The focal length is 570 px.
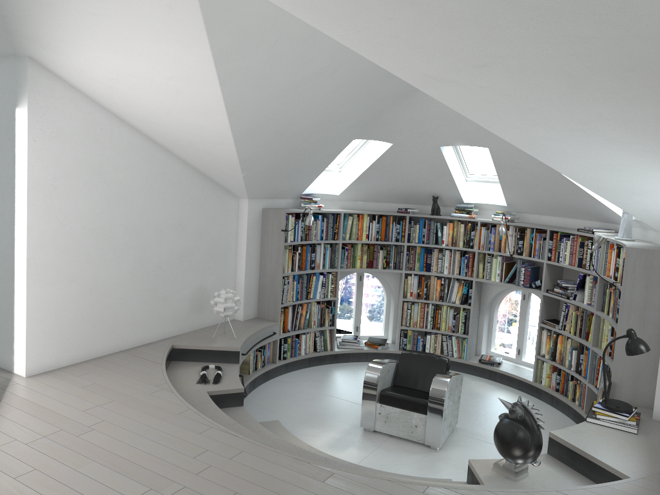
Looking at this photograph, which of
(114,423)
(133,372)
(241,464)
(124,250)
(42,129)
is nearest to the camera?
(241,464)

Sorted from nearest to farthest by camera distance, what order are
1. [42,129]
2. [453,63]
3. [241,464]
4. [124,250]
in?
[453,63] → [241,464] → [42,129] → [124,250]

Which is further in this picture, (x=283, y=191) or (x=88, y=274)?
(x=283, y=191)

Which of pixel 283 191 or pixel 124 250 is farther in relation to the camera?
pixel 283 191

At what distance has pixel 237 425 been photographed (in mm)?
4492

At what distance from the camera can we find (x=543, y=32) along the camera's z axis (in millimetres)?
2642

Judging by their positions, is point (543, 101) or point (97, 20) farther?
point (97, 20)

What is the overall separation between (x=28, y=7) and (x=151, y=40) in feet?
2.79

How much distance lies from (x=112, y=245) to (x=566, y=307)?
16.1 ft

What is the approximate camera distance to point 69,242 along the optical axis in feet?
16.3

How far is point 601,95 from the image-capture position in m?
2.98

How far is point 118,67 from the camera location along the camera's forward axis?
4254 millimetres

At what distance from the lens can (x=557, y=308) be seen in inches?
273

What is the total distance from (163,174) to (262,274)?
74.5 inches

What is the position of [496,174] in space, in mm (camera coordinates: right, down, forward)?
(2157, -717, 7397)

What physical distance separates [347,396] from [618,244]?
331cm

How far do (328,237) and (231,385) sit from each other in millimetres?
2677

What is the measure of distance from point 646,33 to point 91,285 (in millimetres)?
4664

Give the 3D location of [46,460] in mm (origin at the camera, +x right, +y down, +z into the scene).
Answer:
(-1723, 1397, 3468)

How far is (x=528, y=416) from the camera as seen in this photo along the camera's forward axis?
3857 mm

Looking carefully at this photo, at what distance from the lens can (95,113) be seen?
16.5ft

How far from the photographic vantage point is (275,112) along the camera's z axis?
4880mm

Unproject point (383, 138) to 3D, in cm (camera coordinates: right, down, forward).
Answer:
(61, -105, 654)
